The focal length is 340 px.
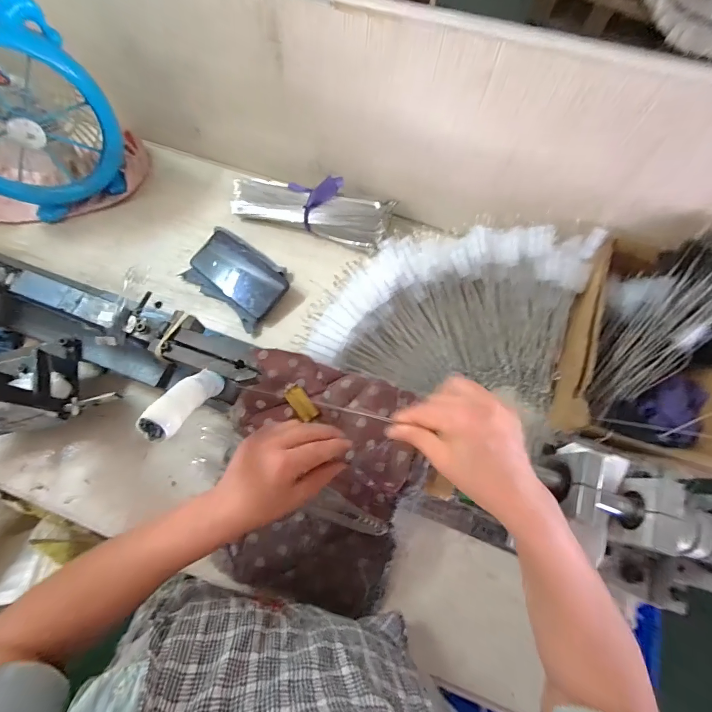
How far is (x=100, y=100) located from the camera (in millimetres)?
521

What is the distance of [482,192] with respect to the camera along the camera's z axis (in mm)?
523

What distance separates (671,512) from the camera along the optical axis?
0.985 ft

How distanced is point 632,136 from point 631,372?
28.1cm

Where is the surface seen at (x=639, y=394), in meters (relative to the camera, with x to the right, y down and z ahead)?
(0.376, 0.052, 0.464)

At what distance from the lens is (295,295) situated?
1.838 feet

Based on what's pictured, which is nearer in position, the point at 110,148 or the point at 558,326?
the point at 558,326

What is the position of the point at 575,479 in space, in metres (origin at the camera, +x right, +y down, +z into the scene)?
(0.197, 0.111, 0.311)

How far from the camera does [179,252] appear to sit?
1.868 ft

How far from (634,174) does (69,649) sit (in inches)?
28.12

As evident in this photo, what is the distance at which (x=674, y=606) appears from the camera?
340 millimetres

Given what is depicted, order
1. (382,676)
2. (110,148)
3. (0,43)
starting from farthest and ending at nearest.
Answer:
(110,148) > (0,43) > (382,676)

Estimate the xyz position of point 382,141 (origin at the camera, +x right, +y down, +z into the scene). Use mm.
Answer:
(37, -309, 507)

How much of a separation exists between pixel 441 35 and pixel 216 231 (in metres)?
0.407

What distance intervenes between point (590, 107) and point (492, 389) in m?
0.344

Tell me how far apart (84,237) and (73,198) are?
0.263ft

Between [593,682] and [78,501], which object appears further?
[78,501]

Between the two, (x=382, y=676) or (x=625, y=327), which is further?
(x=625, y=327)

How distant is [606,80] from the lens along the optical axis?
1.171 ft

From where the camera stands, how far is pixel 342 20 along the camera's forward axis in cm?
38.6

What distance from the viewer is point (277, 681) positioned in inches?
8.92

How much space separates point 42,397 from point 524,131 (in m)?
0.645

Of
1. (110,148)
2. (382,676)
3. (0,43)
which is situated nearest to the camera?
(382,676)
